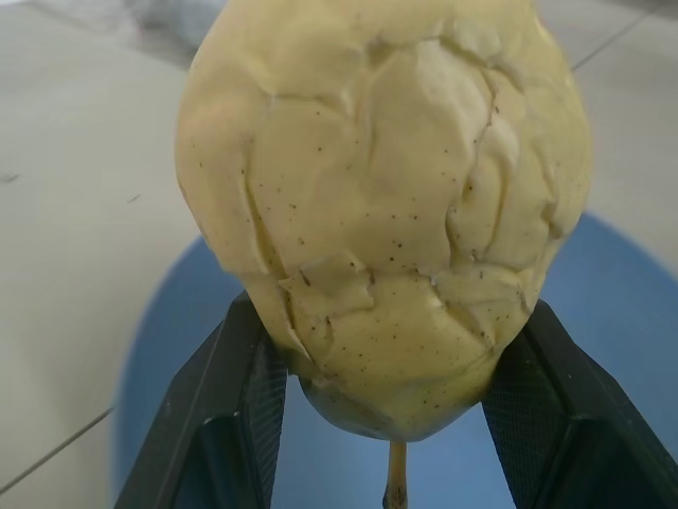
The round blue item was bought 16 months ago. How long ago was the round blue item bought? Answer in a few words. 16 months ago
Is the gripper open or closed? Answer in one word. Open
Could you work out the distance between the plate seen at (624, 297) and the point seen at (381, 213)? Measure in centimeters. About 14.6cm
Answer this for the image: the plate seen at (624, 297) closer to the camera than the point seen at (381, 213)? No
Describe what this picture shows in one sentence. A pale yellow, wrinkled, speckled object with a thin stem-like piece at its lower end is seen close up between two dark gripper fingers, with a round blue item and a light surface behind it.
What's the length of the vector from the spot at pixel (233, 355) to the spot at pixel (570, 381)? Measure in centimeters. About 5.1cm
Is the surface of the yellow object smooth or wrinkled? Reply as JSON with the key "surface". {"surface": "wrinkled"}
